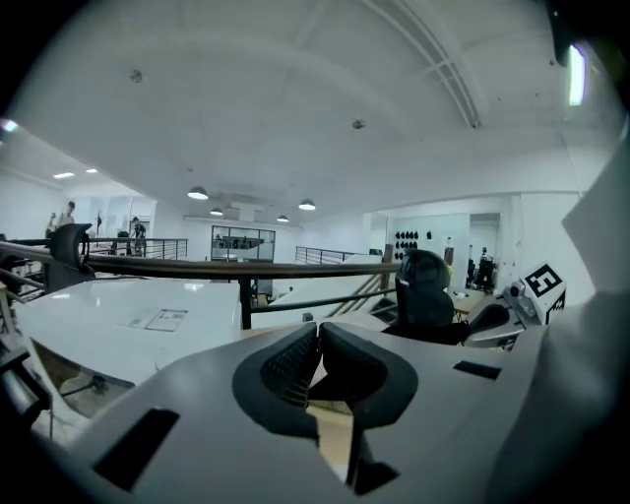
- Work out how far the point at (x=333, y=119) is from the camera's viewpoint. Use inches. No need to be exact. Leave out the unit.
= 87
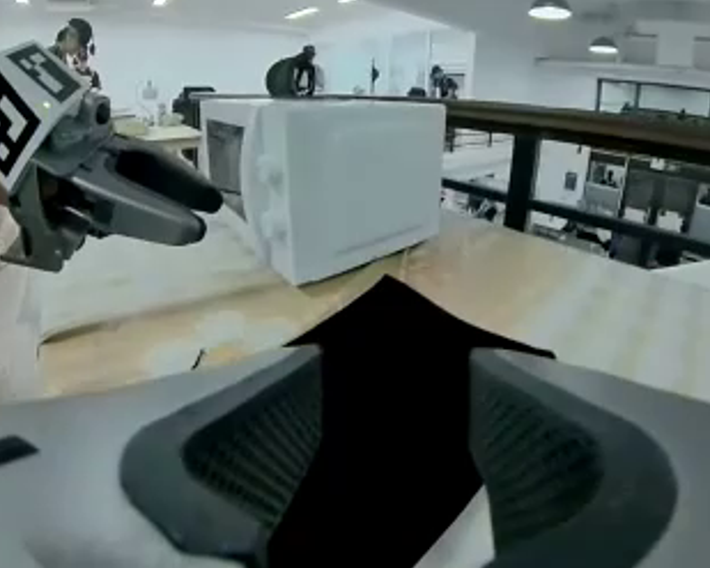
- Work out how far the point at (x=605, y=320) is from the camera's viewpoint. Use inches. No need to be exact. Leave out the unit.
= 16
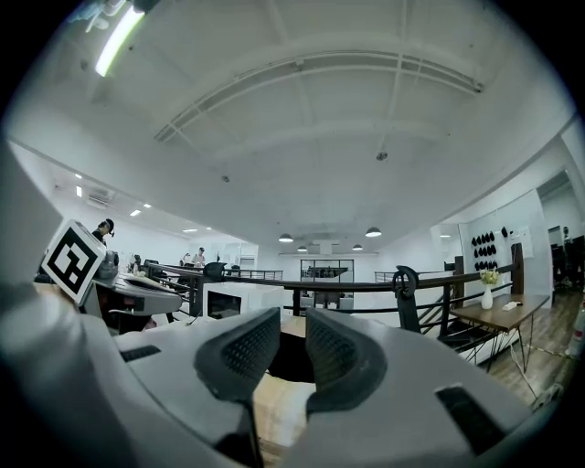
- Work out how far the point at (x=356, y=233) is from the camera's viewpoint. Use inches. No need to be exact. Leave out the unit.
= 232
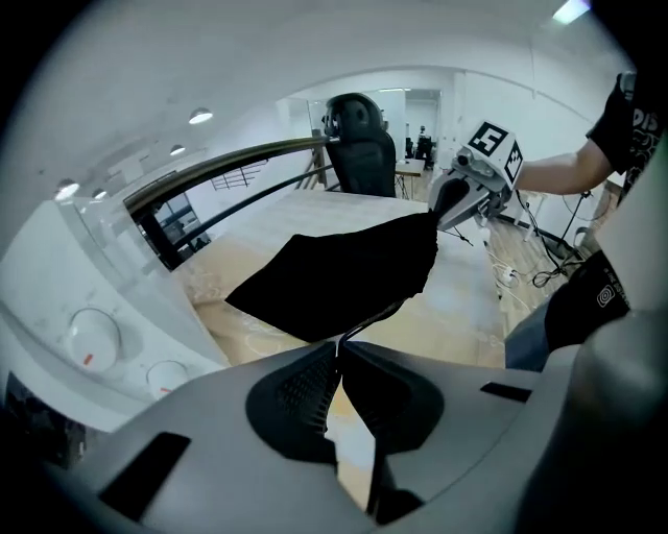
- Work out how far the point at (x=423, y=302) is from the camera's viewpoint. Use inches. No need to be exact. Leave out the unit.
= 9
